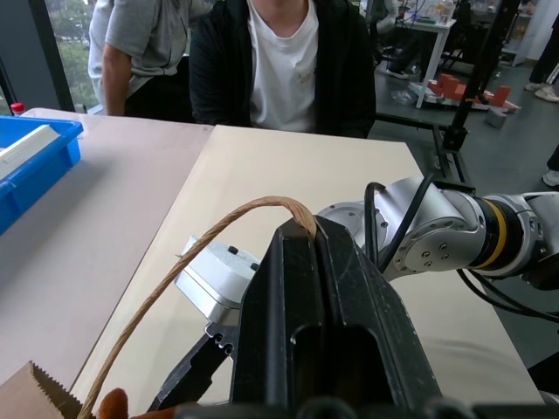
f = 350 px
Out of the spot at pixel (19, 195) and the spot at pixel (163, 154), the one further from the camera is the spot at pixel (163, 154).
The camera is separated from the spot at pixel (65, 310) by 336 millimeters.
The depth of the spot at pixel (79, 138) is 632 millimeters.
The camera sees the spot at pixel (201, 139) at a depth of 665 millimeters.
The photo places the spot at pixel (233, 59) at a depth of 856 millimeters.
The spot at pixel (19, 195) lies at a distance from the spot at pixel (79, 138) of about 234 millimeters.
The distance between the lens and the spot at pixel (203, 103) is 907 millimeters.
Going straight from the spot at pixel (233, 59) to the spot at pixel (201, 139) covers 308 millimeters.
